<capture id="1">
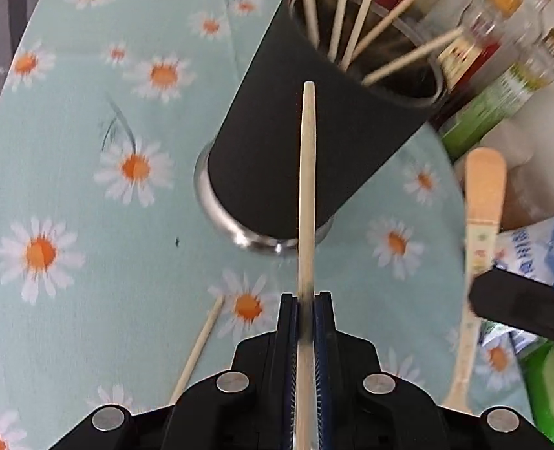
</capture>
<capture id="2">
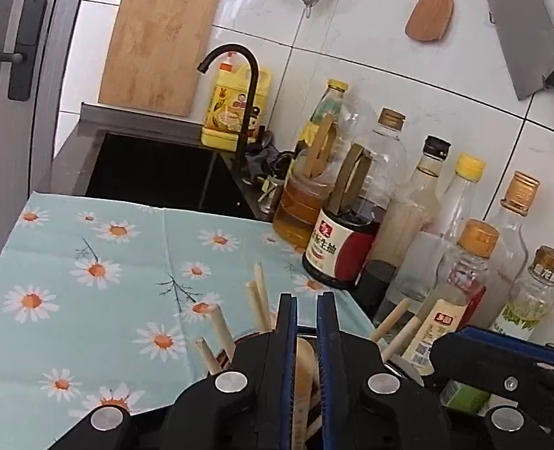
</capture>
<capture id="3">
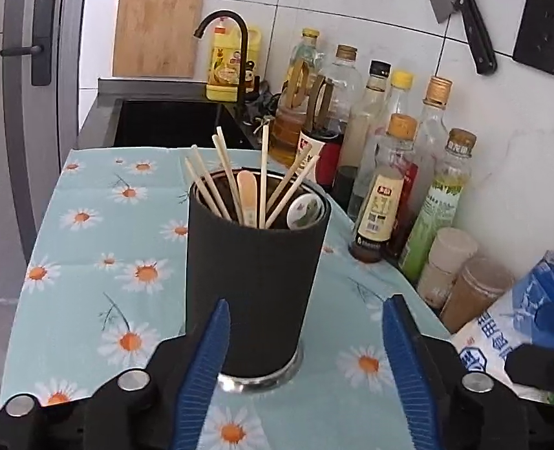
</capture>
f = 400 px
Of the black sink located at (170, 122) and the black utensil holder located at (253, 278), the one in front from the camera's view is the black utensil holder.
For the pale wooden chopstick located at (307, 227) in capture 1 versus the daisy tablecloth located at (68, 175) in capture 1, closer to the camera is the pale wooden chopstick.
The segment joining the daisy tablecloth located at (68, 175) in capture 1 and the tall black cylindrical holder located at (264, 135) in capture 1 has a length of 15 cm.
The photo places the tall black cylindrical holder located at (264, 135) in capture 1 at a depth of 22 cm.
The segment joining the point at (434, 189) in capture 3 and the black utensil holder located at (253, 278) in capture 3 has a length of 29 cm.
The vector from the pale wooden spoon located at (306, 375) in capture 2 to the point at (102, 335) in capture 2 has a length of 25 cm.
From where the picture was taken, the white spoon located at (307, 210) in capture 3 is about 29 cm away.
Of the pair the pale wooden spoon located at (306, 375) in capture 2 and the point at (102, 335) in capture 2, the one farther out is the point at (102, 335) in capture 2.
